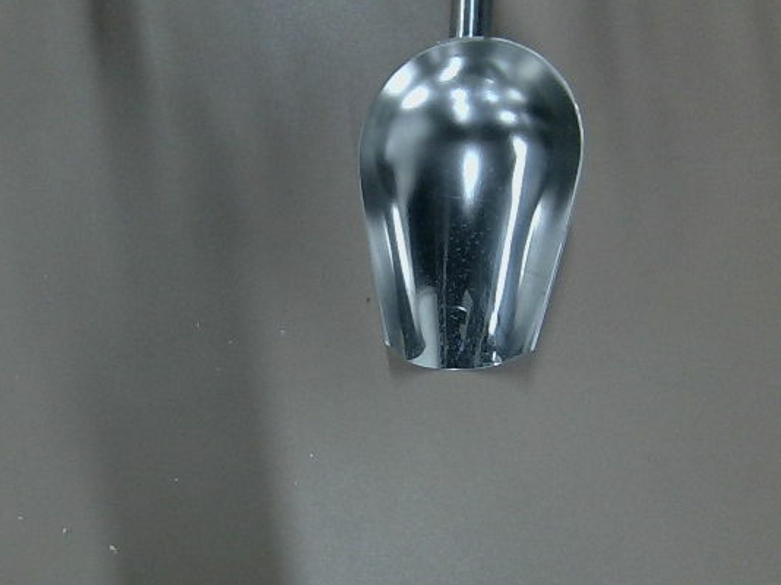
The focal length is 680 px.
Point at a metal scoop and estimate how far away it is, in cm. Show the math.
Position in the image: (471, 146)
Edges: (361, 181), (576, 181)
Size in the image = 576 - 361 = 215 px
True size ≈ 9.3 cm
Distance from the camera = focal length × true size / size in the image = 680 × 9.3 / 215 = 29.4 cm
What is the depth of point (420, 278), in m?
0.31
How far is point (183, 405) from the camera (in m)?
0.34
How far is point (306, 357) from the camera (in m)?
0.34
